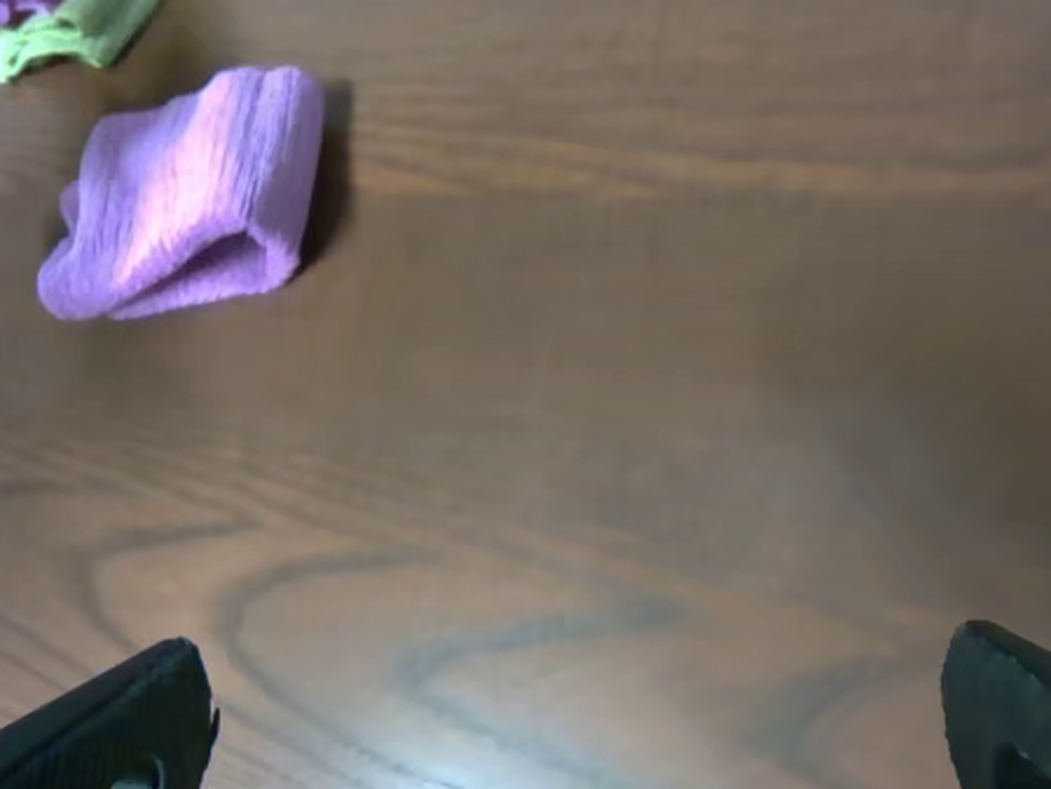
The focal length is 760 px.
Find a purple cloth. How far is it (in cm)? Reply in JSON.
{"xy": [186, 200], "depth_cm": 36.7}
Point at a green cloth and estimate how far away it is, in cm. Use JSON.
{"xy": [73, 40], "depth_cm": 50.7}
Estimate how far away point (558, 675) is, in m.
0.284
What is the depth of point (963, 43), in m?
0.326
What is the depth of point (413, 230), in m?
0.382
